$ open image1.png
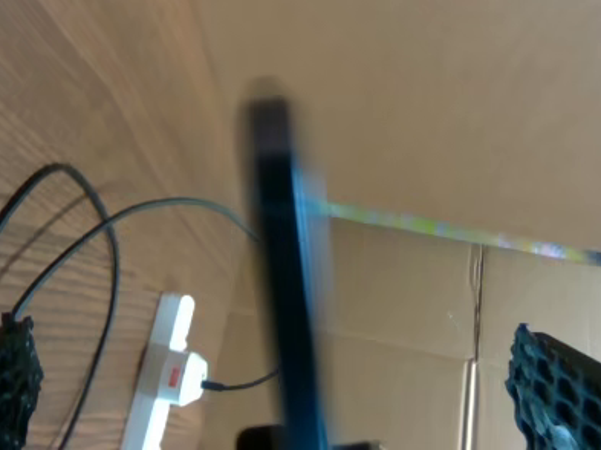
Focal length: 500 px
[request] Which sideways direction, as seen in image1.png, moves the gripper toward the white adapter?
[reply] left
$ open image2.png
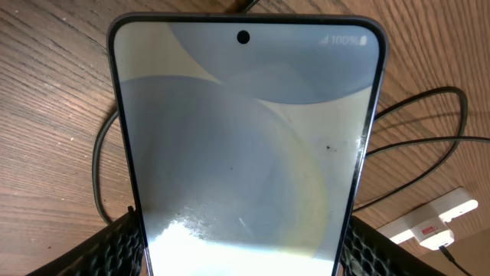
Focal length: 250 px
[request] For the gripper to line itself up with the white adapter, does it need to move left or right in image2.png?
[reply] right
